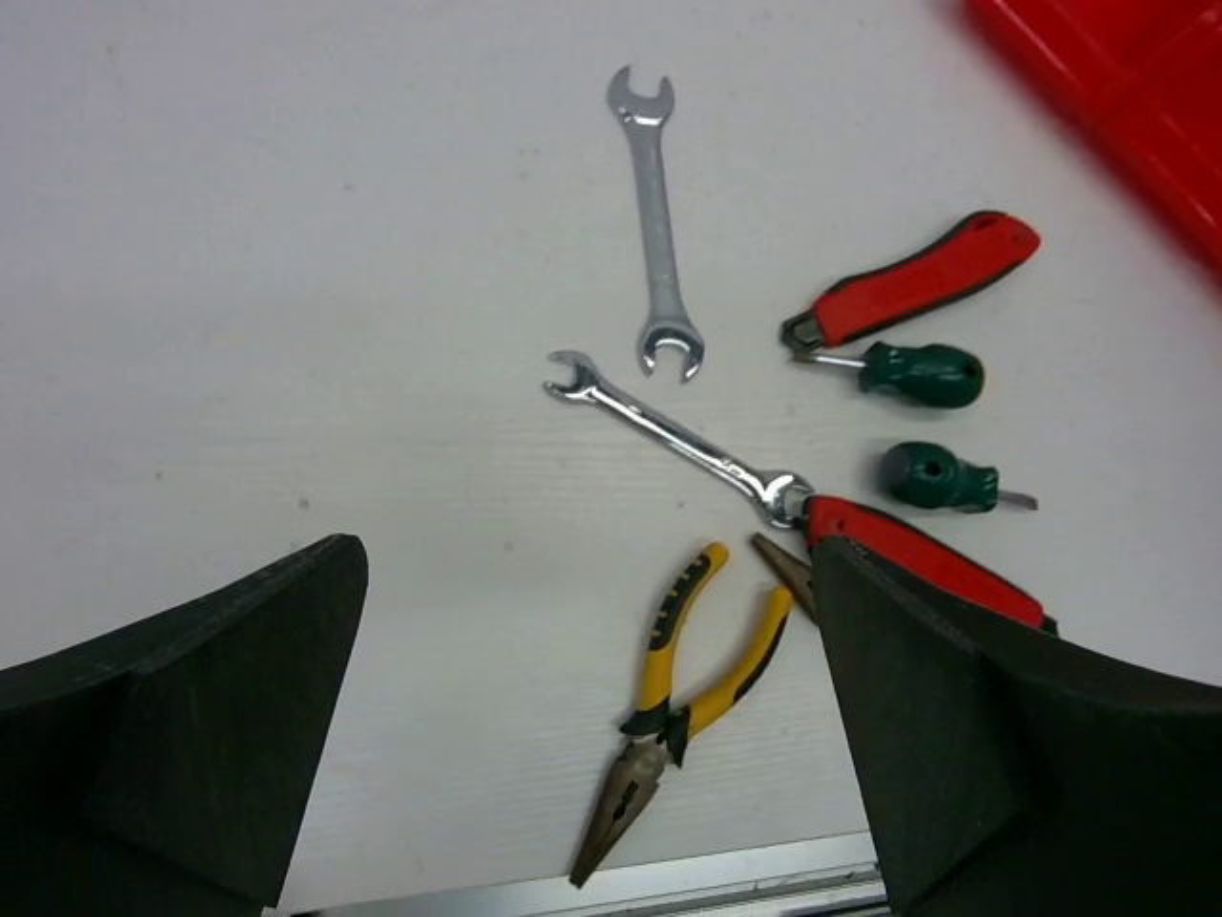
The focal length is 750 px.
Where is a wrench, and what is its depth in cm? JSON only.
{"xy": [778, 495], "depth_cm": 36.8}
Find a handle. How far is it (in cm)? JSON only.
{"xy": [905, 545], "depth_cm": 36.0}
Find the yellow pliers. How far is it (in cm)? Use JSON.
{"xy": [659, 730], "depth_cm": 33.3}
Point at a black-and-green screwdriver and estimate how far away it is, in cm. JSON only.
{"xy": [923, 476], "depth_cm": 35.6}
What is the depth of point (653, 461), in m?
0.362
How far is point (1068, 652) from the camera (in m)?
0.085
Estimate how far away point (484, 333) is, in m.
0.355
